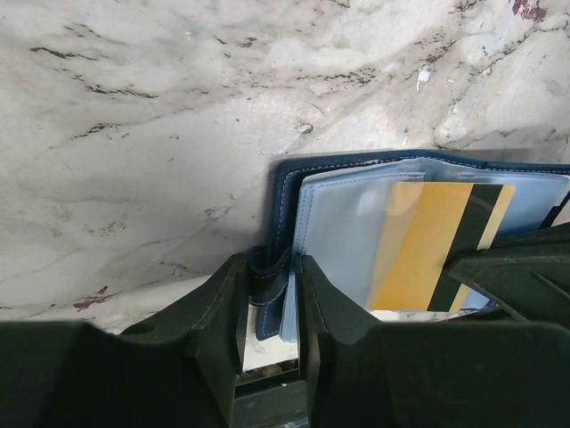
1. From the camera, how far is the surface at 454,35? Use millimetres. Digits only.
130
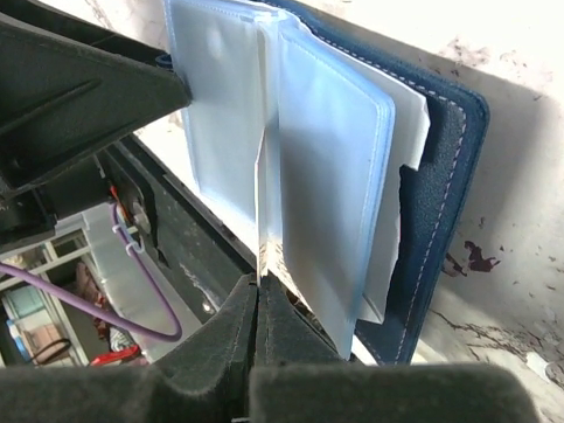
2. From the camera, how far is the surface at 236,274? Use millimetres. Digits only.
299
